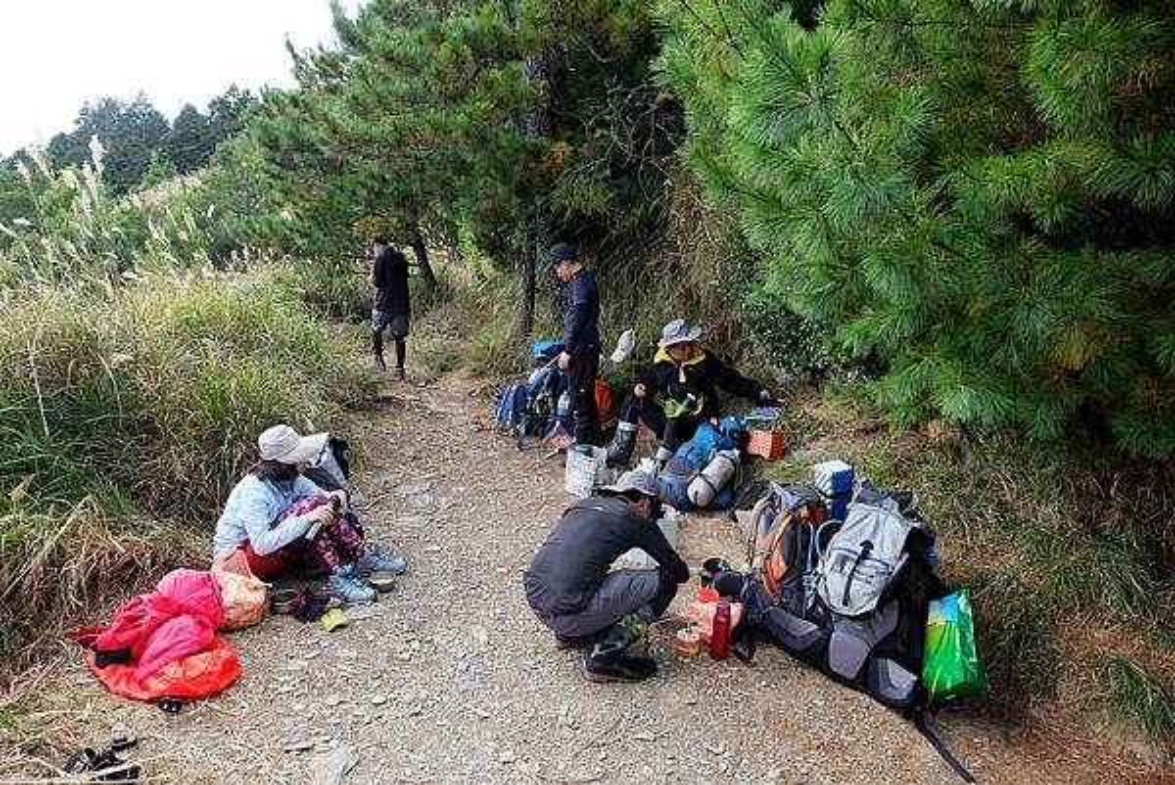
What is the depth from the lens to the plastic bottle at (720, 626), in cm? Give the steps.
Edges: (723, 599), (718, 660)
True size parallel to the image plane ≈ 30.2 cm
Apparent size = √((723 − 718)² + (660 − 599)²) = 61 px
Focal length ≈ 790 px
Distance = focal length × true size / apparent size = 790 × 30.2 / 61 = 391.1 cm
